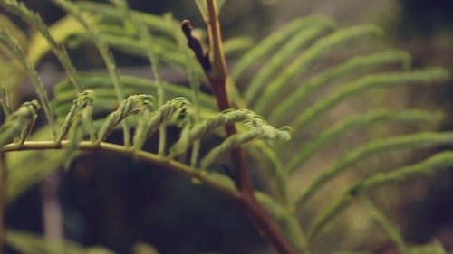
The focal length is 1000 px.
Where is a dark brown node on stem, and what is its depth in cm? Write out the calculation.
Location: (196, 45)
Endpoints: (183, 20), (208, 72)
Size in pixels = sqrt((208 - 183)^2 + (72 - 20)^2) = 58 px
Actual size: about 1.8 cm
Depth = focal length * actual size / size in pixels = 1000 * 1.8 / 58 = 31.0 cm
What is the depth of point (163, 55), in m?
0.377
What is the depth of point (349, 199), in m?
0.349
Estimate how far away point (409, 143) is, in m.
0.354
